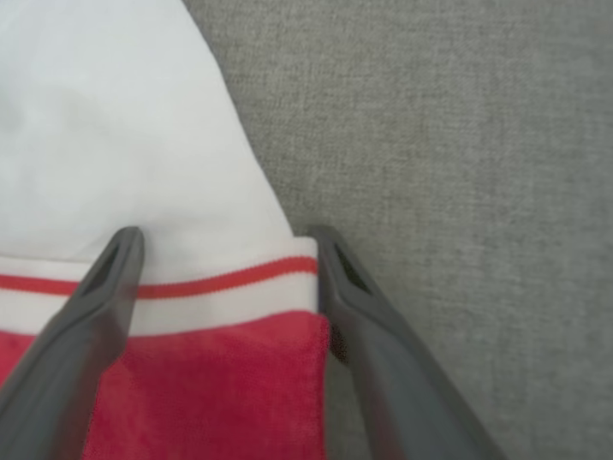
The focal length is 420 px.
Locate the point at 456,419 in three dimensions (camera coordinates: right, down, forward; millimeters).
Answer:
(21, 27, 68)

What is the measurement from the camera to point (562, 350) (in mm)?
98

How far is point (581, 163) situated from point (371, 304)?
6.4 centimetres

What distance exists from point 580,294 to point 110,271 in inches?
3.82

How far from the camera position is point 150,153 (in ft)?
0.34

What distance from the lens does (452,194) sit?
4.17 inches

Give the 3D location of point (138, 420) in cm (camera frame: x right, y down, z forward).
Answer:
(-3.5, 4.1, 8.7)

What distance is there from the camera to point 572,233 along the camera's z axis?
10.5cm

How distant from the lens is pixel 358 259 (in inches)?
3.95

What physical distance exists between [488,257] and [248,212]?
5.3 cm

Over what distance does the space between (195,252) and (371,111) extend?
5.6 centimetres

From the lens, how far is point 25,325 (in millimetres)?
91

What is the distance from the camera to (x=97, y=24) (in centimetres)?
10.9

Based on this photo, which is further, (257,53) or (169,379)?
(257,53)

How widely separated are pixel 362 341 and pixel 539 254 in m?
0.05

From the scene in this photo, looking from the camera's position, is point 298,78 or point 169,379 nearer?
point 169,379

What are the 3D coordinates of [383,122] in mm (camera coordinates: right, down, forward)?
(19, -27, 110)

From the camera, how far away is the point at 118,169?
10.2 cm

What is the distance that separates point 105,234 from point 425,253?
75 mm

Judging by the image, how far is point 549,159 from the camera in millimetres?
110
